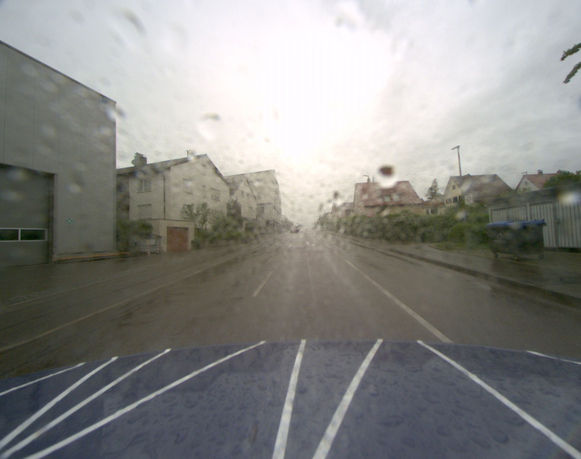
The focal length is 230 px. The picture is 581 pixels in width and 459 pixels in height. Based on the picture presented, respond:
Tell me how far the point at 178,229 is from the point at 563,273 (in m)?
22.7

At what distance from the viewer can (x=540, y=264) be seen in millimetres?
6688

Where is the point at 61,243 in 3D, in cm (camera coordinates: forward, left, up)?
(1360, 1284, -77)

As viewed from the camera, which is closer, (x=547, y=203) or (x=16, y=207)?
(x=547, y=203)

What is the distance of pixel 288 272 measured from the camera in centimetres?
845

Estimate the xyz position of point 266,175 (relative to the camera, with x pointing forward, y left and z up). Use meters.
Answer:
(57.54, 5.87, 13.66)

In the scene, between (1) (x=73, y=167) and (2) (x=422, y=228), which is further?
(2) (x=422, y=228)

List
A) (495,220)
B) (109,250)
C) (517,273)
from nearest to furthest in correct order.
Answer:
(517,273)
(495,220)
(109,250)

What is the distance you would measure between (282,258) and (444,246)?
30.1ft

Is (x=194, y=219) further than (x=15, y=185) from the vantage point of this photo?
Yes

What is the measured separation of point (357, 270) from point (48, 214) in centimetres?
1694

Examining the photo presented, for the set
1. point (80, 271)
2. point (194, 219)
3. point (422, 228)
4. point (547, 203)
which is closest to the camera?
point (547, 203)

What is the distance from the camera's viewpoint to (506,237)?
276 inches

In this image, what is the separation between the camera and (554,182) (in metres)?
31.1

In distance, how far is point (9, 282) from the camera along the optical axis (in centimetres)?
853

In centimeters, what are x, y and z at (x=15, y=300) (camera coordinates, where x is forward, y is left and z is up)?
(617, 688, -177)

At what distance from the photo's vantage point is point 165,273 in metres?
9.33

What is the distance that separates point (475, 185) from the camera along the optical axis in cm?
4061

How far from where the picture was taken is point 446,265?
25.2 ft

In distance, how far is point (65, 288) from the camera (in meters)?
7.22

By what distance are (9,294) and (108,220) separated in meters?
10.5

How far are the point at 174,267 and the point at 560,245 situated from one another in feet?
49.4

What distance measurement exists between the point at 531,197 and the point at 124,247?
22.9 meters
